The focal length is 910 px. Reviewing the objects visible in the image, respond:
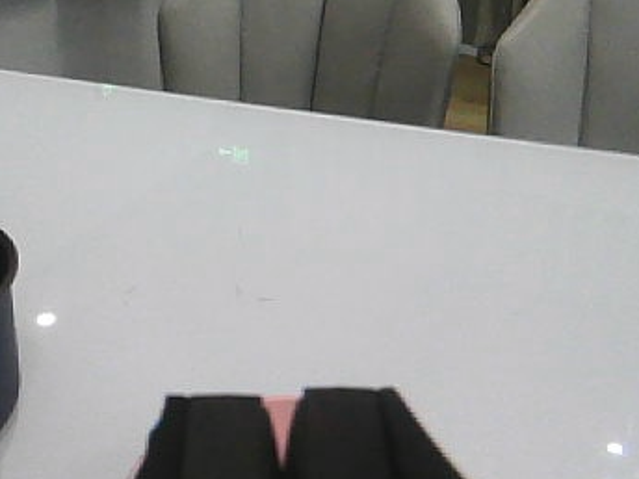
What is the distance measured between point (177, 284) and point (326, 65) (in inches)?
35.46

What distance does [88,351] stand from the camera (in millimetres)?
551

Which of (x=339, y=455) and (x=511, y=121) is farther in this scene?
(x=511, y=121)

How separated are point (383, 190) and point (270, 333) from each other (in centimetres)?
25.6

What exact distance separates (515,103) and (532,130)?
0.049 meters

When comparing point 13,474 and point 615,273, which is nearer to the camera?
point 13,474

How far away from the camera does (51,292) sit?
24.19 inches

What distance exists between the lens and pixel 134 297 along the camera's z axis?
612 millimetres

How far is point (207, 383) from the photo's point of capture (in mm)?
527

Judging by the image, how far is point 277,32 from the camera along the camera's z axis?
1.464 meters

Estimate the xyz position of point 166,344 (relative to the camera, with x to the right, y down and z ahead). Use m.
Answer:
(-0.095, 0.065, 0.562)

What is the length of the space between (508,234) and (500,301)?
0.107 m

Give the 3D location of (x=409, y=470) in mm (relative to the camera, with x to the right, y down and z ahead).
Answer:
(9, 24, 96)

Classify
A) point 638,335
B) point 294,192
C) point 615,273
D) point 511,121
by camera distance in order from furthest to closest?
point 511,121 > point 294,192 > point 615,273 > point 638,335

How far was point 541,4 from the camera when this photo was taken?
4.126ft

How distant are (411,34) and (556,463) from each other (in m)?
0.945

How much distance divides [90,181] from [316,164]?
0.207 m

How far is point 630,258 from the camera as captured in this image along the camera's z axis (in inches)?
27.50

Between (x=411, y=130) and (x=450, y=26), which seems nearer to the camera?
(x=411, y=130)

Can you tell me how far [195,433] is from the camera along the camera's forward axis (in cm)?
10.2

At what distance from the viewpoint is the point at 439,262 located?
680mm

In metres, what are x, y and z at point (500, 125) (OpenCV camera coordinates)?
(0.247, -0.157, 1.268)

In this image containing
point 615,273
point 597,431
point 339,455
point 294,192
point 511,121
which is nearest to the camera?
point 339,455
